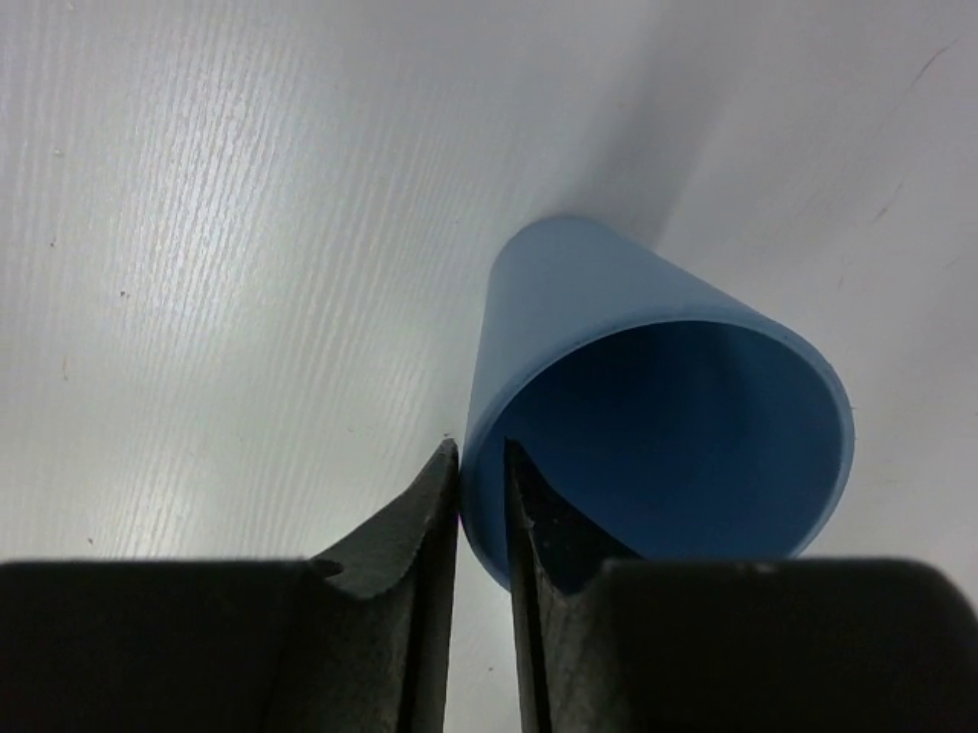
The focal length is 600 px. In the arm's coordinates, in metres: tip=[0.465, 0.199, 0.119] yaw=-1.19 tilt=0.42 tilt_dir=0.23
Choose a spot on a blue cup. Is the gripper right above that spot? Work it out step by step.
Blue cup: pixel (683, 419)
Spot straight below the gripper: (478, 450)
Gap right in the picture: about 0.066 m
Gap up in the picture: about -0.012 m (measured in the arm's xy plane; from this camera angle, the point appears above the landing spot)
Picture right, in the arm's axes = (cos(yaw), sin(yaw)) = (cos(-1.19), sin(-1.19)) = (0.372, -0.928)
Picture up, in the arm's axes = (-sin(yaw), cos(yaw)) = (0.928, 0.372)
Move = gap right * picture right + gap up * picture up = 0.066 * (0.372, -0.928) + (-0.012) * (0.928, 0.372) = (0.013, -0.066) m
Goal = tip + move = (0.465, 0.199) + (0.013, -0.066) = (0.478, 0.133) m
Distance to move = sqrt(0.013^2 + (-0.066)^2) = 0.067 m
Lined up (within 0.02 m)? 0.067 >= 0.02, so no
